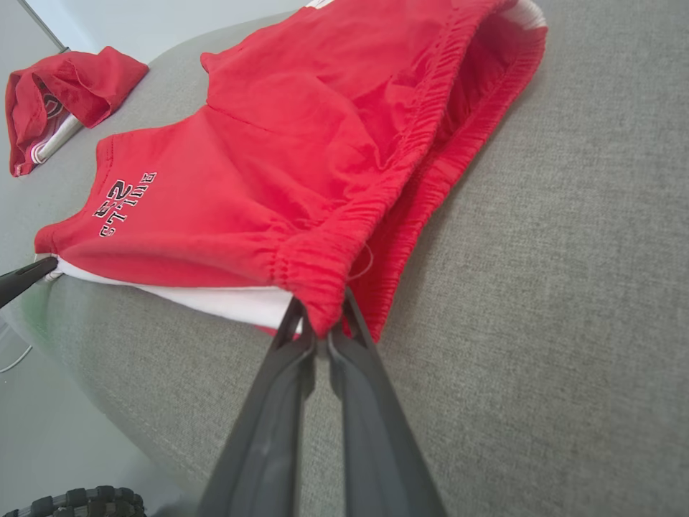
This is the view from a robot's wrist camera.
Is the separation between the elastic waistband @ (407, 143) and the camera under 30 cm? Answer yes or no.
Yes
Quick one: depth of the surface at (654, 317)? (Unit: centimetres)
11.1
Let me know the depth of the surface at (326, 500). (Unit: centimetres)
12.0
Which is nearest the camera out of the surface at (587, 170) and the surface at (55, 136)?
surface at (587, 170)
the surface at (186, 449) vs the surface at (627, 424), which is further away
surface at (186, 449)
